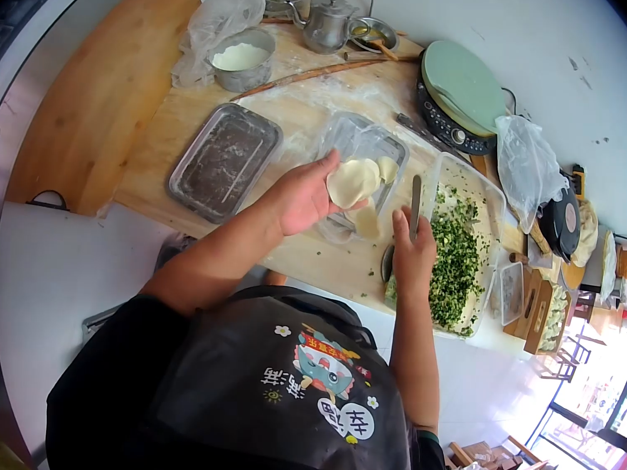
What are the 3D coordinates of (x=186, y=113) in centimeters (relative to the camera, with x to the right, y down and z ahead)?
(-30.0, -29.7, 50.6)

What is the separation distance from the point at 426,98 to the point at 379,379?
0.610m

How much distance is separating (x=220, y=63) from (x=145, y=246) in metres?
0.665

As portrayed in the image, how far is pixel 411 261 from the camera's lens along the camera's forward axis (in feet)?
1.122

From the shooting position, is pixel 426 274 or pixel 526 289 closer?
pixel 426 274

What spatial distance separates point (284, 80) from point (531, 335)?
3.058ft

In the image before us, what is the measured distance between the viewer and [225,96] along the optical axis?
52.9cm

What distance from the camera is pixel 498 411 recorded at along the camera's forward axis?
1.678 m

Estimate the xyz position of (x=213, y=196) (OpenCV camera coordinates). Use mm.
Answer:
(-212, -84, 515)

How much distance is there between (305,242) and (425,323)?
302 mm

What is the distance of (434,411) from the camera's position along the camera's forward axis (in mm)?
277

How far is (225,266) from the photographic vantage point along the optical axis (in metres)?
0.311

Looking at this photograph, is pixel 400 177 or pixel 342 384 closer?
pixel 342 384

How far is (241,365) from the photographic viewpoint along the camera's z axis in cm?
18.9

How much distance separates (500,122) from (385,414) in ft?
2.361

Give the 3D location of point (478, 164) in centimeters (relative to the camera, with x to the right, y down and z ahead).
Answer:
(46.8, -20.7, 59.7)

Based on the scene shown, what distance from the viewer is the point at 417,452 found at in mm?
194

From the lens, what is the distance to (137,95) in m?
0.408

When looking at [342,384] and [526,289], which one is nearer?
[342,384]

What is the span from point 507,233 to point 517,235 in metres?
0.047

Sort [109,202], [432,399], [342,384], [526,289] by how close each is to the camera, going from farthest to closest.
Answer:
[526,289] > [109,202] > [432,399] > [342,384]

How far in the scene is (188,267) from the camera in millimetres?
297

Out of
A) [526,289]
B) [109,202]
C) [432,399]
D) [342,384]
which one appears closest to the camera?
[342,384]
